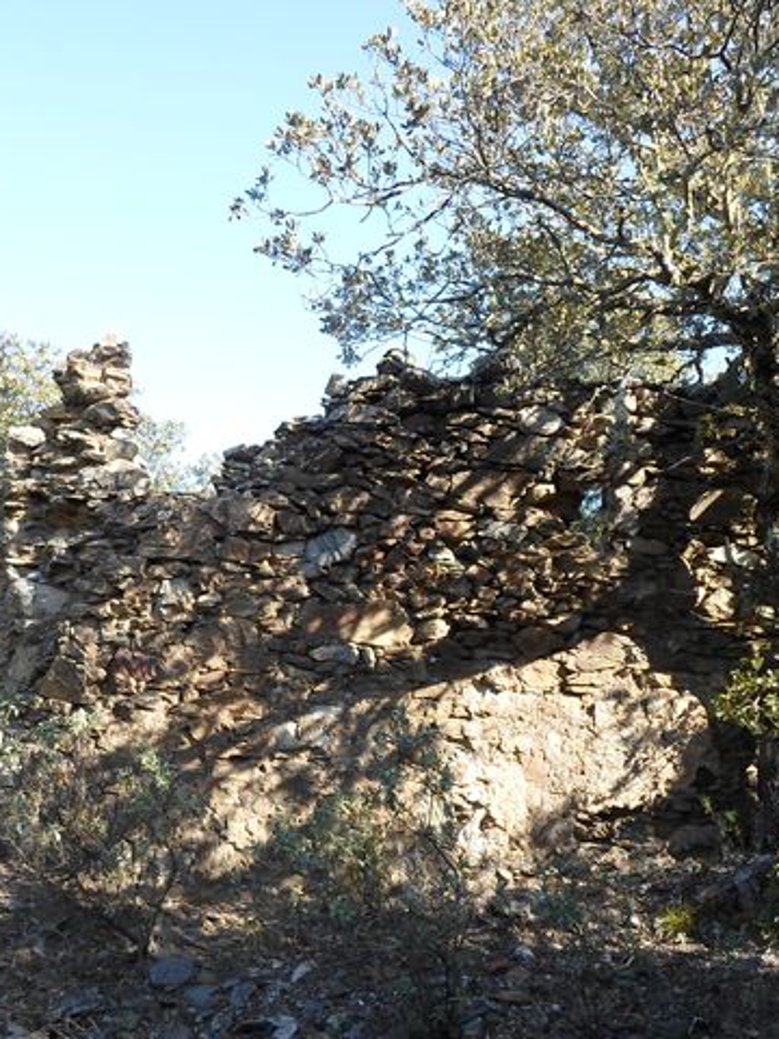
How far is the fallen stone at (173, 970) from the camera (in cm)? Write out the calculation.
Edges: (148, 976), (199, 968)
Actual size ~ 33.3 cm
Size in the image = sqrt((199 - 148)**2 + (976 - 968)**2) = 52 px
Focal length ~ 1060 px
Depth = focal length * actual size / size in the image = 1060 * 33.3 / 52 = 678.8 cm
